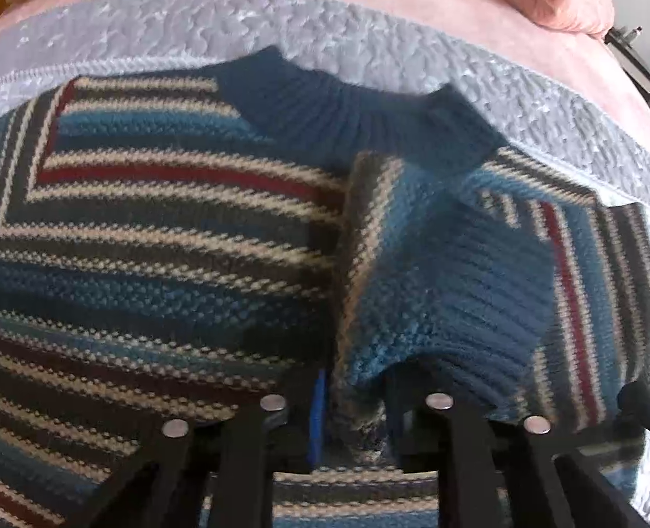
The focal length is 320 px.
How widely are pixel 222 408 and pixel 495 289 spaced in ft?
0.394

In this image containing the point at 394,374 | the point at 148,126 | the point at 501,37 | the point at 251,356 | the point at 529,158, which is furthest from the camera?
the point at 501,37

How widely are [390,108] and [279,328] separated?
0.487 feet

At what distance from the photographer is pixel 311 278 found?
142mm

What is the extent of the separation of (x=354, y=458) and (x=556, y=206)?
0.201 m

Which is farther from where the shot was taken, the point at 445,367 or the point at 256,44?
the point at 256,44

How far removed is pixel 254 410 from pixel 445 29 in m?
0.379

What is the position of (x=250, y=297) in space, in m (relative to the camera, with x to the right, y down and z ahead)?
(-0.032, 0.014, 0.135)

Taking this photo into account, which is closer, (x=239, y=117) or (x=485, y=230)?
(x=485, y=230)

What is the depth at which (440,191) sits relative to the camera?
14.0cm

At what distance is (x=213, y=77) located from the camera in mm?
164

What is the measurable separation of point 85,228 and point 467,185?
214 mm

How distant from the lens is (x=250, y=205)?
148 millimetres

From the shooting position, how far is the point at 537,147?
223 millimetres

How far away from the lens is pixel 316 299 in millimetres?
140

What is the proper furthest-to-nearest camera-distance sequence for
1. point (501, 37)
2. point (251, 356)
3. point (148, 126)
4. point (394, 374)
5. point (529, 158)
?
point (501, 37) → point (529, 158) → point (148, 126) → point (251, 356) → point (394, 374)

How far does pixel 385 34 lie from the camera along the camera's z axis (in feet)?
0.763

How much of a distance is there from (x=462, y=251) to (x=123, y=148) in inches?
7.08

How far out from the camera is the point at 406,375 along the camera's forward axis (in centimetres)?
9.6

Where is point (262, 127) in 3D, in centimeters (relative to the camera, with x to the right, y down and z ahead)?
(-3.5, -7.4, 16.2)

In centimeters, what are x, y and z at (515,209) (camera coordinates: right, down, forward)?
(11.4, -3.3, 16.7)

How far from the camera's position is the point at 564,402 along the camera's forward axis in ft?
0.433

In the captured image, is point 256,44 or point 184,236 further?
point 256,44
